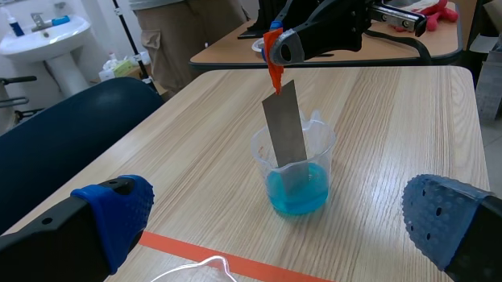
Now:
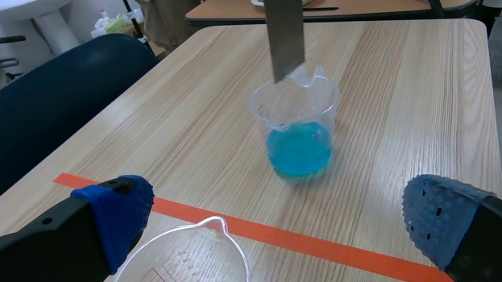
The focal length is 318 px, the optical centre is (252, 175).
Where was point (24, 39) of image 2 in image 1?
[35, 79]
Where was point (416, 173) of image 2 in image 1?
hidden
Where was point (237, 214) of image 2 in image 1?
[237, 253]
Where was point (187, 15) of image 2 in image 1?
[191, 60]
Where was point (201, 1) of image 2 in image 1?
[205, 47]
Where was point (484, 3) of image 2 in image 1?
[471, 49]
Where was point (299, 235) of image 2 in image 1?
[298, 274]
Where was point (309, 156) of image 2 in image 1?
[308, 196]
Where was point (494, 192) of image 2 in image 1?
hidden
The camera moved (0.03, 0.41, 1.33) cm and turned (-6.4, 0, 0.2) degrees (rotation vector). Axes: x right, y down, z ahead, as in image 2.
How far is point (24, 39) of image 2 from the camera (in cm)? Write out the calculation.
In image 1: (35, 79)
Lens distortion: small
Corrected for the turn = (35, 79) rotated by (6.4, 0, -0.2) degrees = (26, 40)
Shift in x = 26 − 24 = 2 px, too small to triangulate
Depth ≈ 200.3 cm
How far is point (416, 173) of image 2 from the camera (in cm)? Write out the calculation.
In image 1: hidden, so can't triangulate
Depth ≈ 33.5 cm
